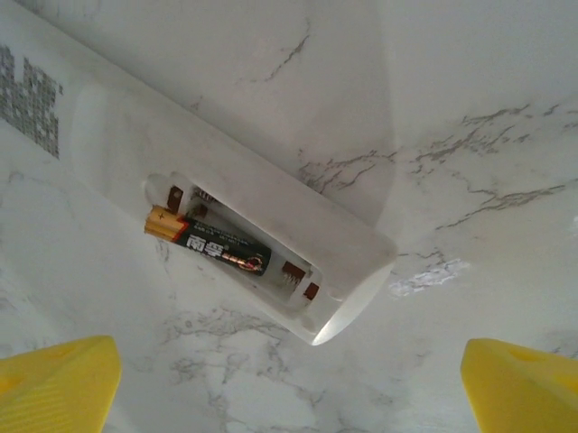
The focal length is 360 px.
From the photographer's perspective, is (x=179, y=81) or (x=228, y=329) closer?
(x=179, y=81)

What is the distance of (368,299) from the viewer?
0.12 metres

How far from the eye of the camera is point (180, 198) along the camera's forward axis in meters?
0.12

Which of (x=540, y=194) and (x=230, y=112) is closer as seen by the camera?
(x=540, y=194)

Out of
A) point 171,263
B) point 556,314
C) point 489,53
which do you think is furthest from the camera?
point 171,263

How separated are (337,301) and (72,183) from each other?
0.467 feet

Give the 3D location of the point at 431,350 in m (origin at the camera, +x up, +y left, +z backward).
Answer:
(-0.049, -0.053, -0.132)

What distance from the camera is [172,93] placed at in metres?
0.13

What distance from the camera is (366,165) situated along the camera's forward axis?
0.11 metres

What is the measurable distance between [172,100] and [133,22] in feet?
0.09

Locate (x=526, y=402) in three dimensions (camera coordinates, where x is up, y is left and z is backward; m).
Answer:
(-0.036, -0.047, -0.070)

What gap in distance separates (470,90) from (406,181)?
0.03 m

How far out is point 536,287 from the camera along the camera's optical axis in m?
0.11

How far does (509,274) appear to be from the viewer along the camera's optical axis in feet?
0.36

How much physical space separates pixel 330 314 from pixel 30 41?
0.450 ft

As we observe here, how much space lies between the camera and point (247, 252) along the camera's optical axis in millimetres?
120

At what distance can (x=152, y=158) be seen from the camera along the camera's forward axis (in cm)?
11.8
